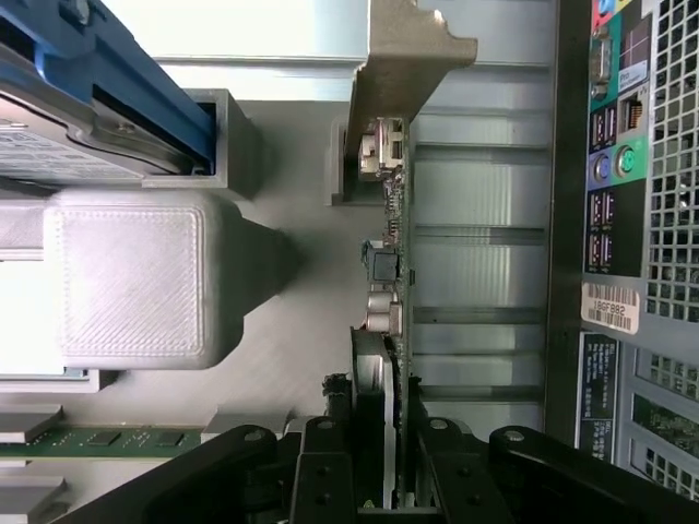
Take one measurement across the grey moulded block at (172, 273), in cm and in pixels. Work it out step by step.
Actual size ≈ 2.8 cm
Endpoints: (172, 191), (172, 369)
Apparent size = 369 - 191 = 178 px
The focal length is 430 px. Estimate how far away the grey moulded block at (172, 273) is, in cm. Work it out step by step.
Depth = focal length · actual size / apparent size = 430 · 2.8 / 178 = 6.8 cm
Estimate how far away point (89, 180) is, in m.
0.19
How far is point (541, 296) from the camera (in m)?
0.21
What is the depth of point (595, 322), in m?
0.19
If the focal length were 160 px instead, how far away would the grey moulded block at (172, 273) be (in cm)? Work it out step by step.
Depth = focal length · actual size / apparent size = 160 · 2.8 / 178 = 2.5 cm
